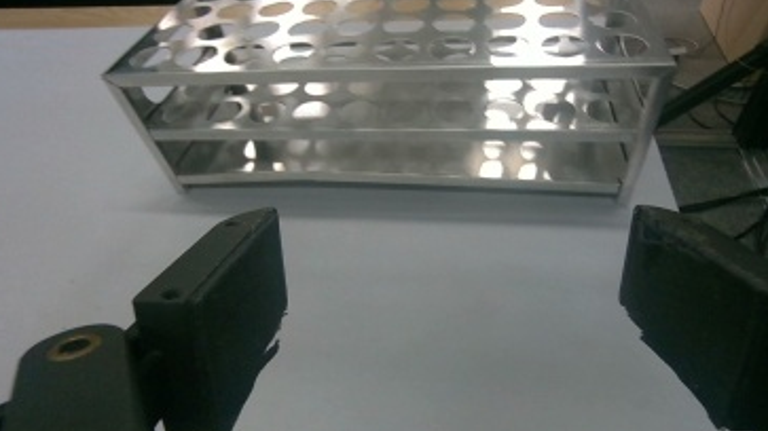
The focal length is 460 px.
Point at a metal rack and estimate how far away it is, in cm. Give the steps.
Location: (422, 53)
Opposite edges: (113, 90), (663, 90)
Span in the image = 663 - 113 = 550 px
True span: about 24.1 cm
Depth = focal length * true span / span in the image = 460 * 24.1 / 550 = 20.2 cm
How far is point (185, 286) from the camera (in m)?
0.070
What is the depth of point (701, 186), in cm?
125.5
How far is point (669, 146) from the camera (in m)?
1.370
